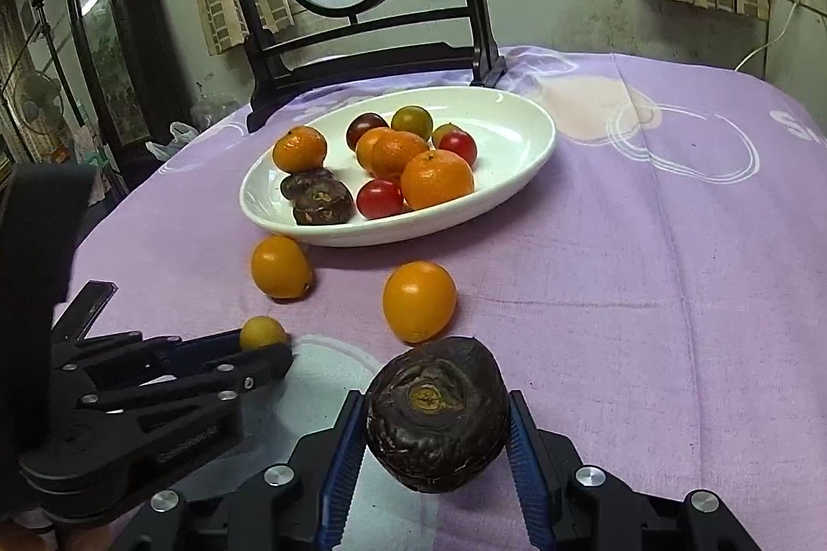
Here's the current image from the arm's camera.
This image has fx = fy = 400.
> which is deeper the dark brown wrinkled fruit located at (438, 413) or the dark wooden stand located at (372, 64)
the dark wooden stand
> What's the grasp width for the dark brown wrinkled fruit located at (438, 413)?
4.3 centimeters
